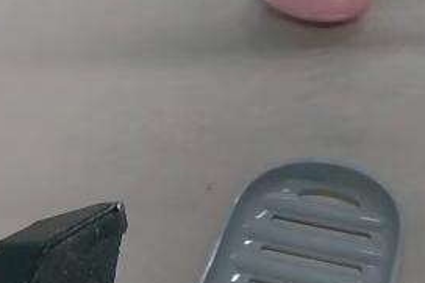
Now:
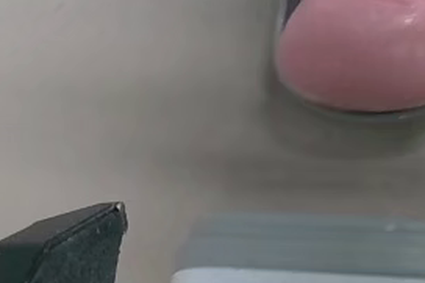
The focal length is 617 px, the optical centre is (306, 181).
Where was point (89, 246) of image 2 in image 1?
on the gripper
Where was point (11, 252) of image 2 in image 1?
on the gripper
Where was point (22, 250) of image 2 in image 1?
on the gripper
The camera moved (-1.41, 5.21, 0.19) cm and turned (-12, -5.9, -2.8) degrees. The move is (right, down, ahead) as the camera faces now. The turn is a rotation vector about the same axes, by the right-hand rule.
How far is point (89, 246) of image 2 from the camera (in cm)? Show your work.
Same point in image 1: it moves with the camera, so can't triangulate
Estimated depth: about 8.8 cm
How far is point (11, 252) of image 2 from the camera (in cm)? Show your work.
Same point in image 1: it moves with the camera, so can't triangulate
Estimated depth: about 7.2 cm
